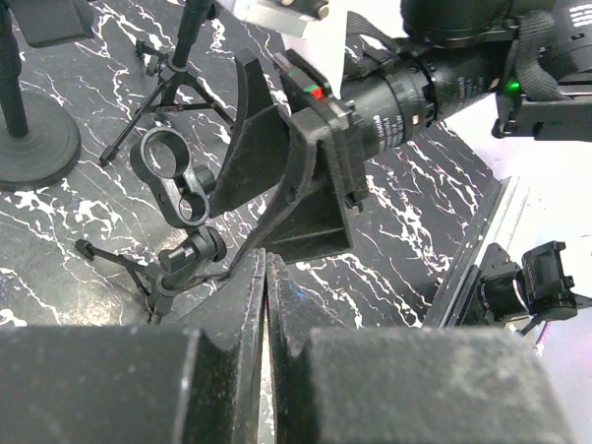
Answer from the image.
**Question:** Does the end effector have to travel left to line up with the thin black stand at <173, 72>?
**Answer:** Yes.

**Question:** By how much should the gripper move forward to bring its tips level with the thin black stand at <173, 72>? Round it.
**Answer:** Approximately 28 cm.

